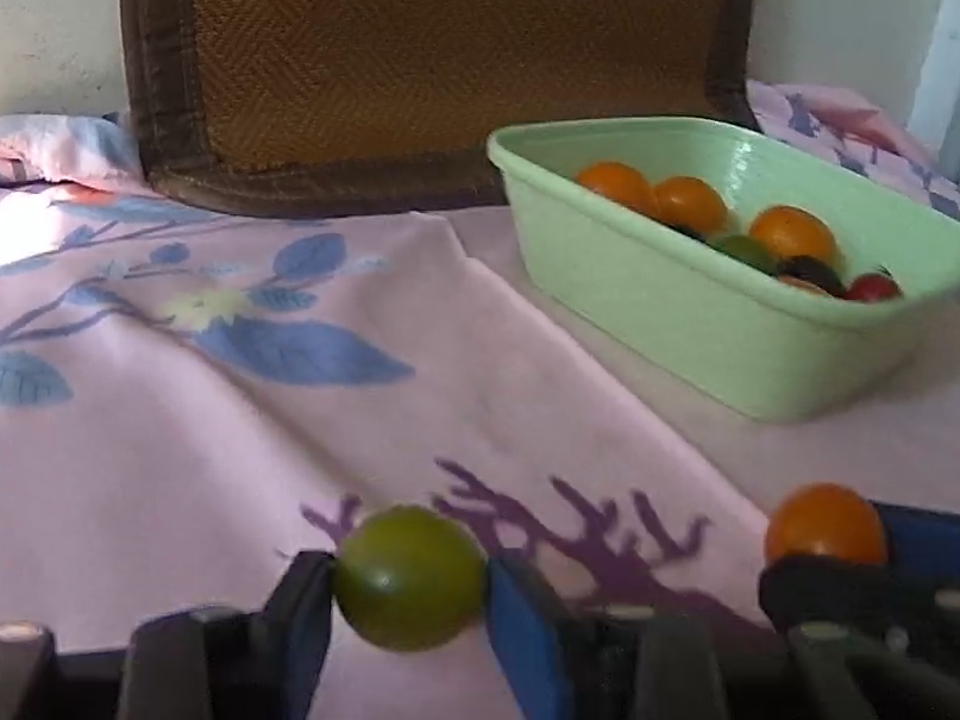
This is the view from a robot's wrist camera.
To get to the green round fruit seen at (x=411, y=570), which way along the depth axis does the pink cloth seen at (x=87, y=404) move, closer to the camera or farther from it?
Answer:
closer
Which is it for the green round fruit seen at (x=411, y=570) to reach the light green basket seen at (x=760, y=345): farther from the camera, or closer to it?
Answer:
farther
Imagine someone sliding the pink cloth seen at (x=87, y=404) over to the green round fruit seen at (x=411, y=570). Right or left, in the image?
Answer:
right
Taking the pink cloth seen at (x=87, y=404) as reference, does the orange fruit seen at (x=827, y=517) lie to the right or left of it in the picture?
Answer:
right
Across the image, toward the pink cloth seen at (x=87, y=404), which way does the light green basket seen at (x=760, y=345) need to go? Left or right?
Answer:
left
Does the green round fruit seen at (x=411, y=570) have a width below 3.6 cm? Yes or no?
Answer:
yes
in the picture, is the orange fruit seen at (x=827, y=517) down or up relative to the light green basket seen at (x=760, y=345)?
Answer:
down
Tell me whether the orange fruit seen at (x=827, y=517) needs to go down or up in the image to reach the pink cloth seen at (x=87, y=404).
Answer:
up
